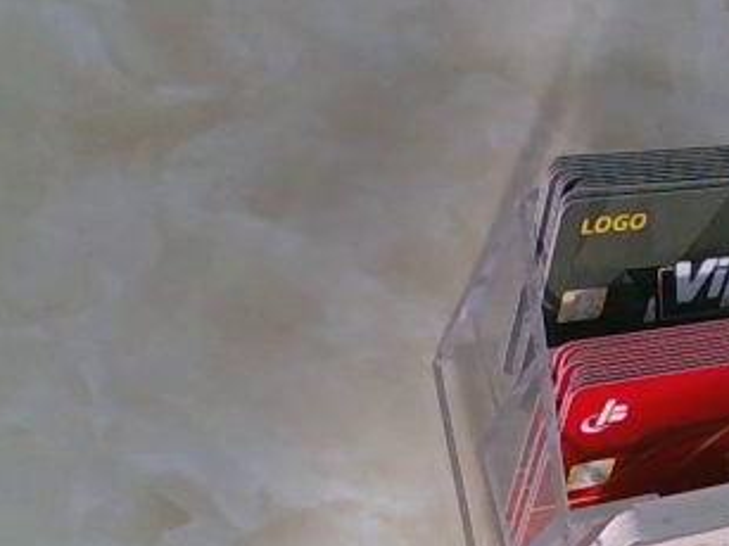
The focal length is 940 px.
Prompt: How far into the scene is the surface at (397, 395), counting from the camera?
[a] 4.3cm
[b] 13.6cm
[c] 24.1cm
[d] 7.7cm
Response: [c]

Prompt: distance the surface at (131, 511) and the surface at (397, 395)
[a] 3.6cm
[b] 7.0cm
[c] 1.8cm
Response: [b]

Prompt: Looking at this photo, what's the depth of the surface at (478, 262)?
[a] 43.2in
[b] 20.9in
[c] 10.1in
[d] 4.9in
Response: [c]

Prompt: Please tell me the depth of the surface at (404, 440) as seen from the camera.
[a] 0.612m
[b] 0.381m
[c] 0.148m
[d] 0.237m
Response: [d]

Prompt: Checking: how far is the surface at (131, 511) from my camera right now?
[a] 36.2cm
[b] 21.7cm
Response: [b]

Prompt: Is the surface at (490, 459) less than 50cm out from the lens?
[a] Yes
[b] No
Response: [a]

